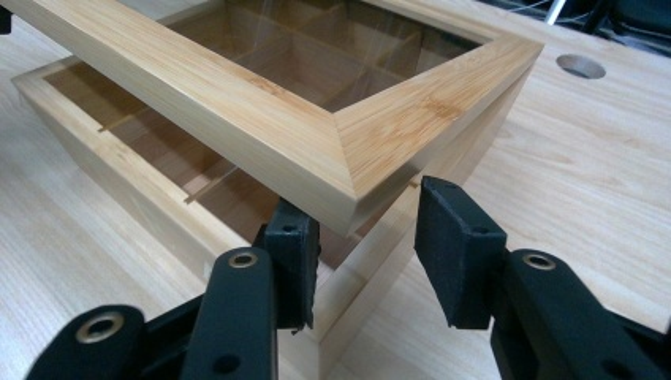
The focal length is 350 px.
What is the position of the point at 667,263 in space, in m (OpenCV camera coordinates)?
(0.213, 0.048, 0.220)

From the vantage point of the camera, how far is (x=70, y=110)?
0.588 feet

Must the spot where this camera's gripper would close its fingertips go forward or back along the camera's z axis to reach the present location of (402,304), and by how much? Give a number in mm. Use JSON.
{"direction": "forward", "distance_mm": 83}

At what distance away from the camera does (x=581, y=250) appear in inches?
8.79

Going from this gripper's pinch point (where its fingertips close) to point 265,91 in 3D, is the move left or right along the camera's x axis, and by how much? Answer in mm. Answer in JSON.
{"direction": "left", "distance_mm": 28}

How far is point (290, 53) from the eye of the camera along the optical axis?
0.817 ft

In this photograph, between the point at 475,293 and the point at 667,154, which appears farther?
the point at 667,154

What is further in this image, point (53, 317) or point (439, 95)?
point (53, 317)

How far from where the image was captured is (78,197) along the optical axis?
0.768 feet

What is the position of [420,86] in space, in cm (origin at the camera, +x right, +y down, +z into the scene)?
(3.2, -3.9, 12.8)

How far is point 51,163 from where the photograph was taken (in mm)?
252

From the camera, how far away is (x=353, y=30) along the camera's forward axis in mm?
287

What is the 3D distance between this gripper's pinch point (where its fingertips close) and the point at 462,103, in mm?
53

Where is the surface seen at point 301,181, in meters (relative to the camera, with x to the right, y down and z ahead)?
(-0.008, -0.002, 0.078)

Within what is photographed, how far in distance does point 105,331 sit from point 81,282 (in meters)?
0.184

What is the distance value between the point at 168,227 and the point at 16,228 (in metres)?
0.139

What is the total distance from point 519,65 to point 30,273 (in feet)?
0.996

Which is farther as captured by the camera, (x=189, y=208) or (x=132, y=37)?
(x=189, y=208)

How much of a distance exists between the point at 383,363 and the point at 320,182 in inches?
5.43

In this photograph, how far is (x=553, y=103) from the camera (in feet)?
1.068

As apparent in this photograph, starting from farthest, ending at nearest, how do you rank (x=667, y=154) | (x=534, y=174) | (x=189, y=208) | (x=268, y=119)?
(x=667, y=154) → (x=534, y=174) → (x=189, y=208) → (x=268, y=119)

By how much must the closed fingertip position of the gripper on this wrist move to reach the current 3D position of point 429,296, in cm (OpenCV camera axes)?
(4.6, 5.6, 8.7)

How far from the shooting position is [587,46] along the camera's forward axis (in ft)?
1.314

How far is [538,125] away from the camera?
30.4 cm

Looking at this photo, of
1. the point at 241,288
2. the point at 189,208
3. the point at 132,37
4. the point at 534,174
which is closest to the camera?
the point at 241,288

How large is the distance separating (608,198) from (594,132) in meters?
0.080

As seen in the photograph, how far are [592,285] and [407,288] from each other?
0.115 m
